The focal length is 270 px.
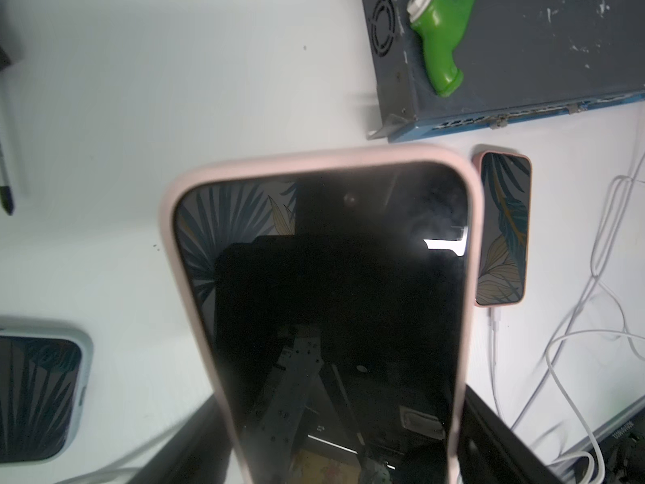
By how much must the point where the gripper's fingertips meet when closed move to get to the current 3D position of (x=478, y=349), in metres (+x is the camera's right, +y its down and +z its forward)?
(0.159, 0.056, 0.181)

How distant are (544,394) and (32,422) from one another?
0.463 m

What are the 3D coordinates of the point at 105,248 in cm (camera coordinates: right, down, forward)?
(-14.0, 0.4, 18.6)

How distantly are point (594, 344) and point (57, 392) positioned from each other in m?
0.539

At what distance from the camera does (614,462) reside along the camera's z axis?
336 mm

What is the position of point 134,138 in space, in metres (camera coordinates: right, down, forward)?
(-0.122, -0.064, 0.187)

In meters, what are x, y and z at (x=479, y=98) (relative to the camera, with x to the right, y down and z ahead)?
(0.130, -0.111, 0.214)

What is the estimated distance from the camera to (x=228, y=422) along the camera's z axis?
83mm

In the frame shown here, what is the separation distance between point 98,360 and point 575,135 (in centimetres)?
50.9

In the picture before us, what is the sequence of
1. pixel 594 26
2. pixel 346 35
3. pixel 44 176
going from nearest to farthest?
pixel 44 176
pixel 346 35
pixel 594 26

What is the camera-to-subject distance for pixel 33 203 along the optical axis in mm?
176

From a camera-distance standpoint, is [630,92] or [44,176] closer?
[44,176]

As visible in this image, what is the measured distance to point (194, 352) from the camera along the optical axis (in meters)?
0.203

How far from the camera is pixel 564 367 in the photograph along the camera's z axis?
314 mm

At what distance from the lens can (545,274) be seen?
0.985 ft

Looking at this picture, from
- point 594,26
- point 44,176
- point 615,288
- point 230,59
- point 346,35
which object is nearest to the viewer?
point 44,176

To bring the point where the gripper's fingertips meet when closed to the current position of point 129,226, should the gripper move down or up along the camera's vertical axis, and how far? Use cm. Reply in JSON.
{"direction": "up", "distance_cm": 6.0}

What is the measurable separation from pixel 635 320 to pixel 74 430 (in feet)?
2.047

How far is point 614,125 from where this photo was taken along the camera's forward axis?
326mm

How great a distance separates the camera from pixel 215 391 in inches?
3.19

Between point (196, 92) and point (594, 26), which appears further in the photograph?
point (594, 26)

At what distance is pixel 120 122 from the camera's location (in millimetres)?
184

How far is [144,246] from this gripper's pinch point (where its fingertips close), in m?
0.166

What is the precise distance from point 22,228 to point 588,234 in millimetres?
536

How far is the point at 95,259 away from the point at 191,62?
13.8 centimetres

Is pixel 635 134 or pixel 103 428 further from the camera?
pixel 635 134

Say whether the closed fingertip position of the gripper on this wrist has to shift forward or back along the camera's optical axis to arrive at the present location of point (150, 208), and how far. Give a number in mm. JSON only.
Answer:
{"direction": "forward", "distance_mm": 96}
